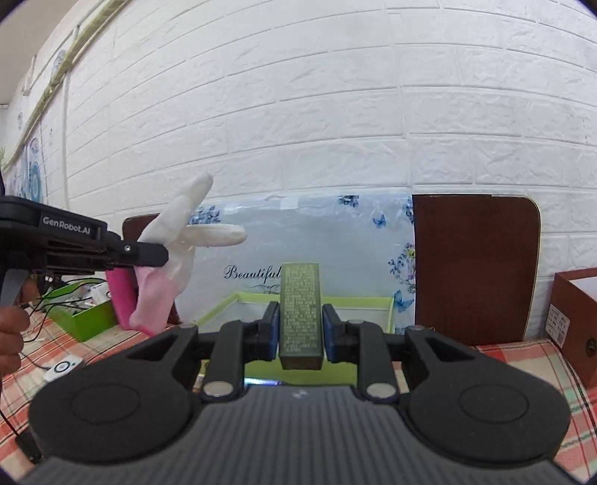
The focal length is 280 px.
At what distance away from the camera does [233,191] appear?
0.472m

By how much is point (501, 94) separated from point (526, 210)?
0.178 m

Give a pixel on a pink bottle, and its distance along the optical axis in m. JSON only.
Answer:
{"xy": [121, 299], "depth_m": 0.539}

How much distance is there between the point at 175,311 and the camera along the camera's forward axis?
56.1 centimetres

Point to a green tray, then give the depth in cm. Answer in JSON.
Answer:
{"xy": [86, 317], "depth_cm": 48.1}

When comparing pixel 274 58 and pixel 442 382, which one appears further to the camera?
pixel 274 58

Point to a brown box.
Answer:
(575, 321)

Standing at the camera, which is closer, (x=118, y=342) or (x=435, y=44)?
(x=435, y=44)

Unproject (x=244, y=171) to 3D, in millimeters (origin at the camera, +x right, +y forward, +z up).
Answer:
(-93, 456, 122)

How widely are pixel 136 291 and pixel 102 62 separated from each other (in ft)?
2.225

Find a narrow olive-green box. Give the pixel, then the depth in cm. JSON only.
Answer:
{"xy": [300, 310], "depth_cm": 12.6}

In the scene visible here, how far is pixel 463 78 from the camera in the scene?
11.95 inches

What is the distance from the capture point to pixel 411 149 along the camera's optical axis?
36.1 cm

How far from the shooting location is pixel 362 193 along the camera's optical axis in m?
0.400

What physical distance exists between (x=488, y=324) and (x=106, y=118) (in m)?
0.956

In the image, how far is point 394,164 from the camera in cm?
37.5

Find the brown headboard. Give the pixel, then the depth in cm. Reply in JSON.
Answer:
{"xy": [474, 269], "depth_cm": 34.5}

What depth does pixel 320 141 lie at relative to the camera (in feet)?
1.322

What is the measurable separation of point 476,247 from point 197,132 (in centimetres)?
51.0

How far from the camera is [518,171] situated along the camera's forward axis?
30.8 centimetres

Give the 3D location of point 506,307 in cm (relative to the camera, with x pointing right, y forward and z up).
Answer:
(32.0, 33.5, -9.9)

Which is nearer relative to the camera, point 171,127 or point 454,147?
point 454,147
